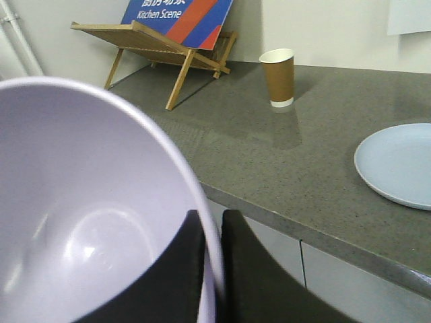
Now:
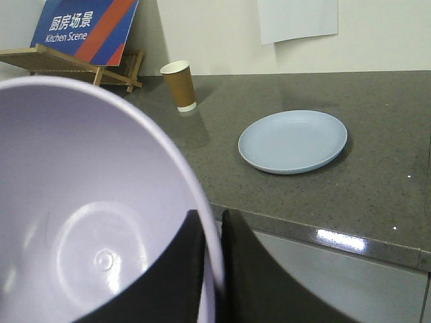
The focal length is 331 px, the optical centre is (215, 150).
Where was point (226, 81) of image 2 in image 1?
[329, 74]
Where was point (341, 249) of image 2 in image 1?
out of view
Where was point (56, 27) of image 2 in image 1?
[150, 3]
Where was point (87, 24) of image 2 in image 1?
[183, 1]
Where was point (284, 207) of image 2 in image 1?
[422, 256]
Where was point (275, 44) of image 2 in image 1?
[401, 35]
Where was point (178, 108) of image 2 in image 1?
[272, 103]
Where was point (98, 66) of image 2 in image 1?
[189, 49]
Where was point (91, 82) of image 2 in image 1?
[181, 65]
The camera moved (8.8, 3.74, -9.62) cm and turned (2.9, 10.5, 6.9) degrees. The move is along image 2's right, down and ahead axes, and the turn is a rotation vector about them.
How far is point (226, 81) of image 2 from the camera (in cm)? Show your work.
Match in image 1: (329, 74)
Lens distortion: small
Corrected for the turn = (329, 74) rotated by (-2.9, -10.5, -6.9) degrees = (255, 85)
Disparity in x = 255 − 226 = 29 px
Pixels from centre = 255 − 215 = 40 px
Depth = (focal length × move right − pixels from centre × move ahead) / disparity = (331 × 8.8 − 40 × (-9.62)) / 29 = (2912.8 − (-384.8)) / 29 = 3297.6 / 29 = 113.7 cm
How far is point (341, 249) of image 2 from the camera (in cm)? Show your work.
Match in image 1: out of view, so can't triangulate
Depth by eye ≈ 53.7 cm
